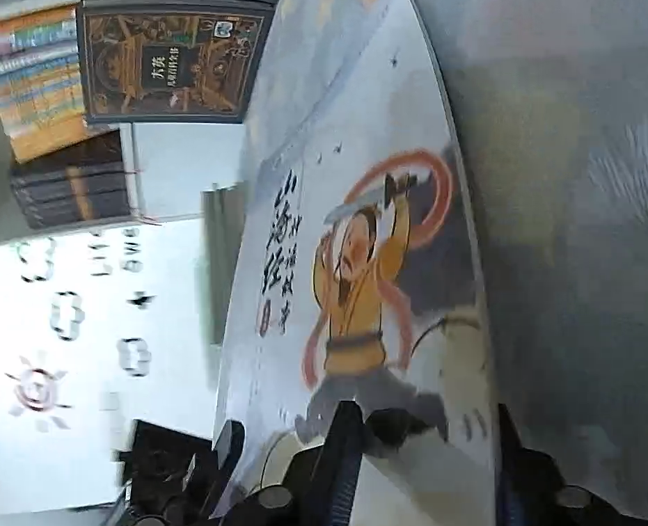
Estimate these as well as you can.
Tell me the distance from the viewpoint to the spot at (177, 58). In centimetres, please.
48.9 cm.
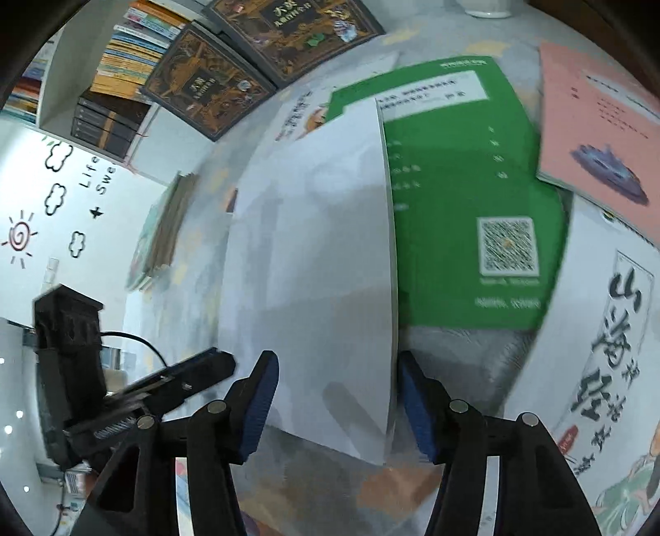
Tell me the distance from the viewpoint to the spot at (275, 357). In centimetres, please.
11.2 cm.
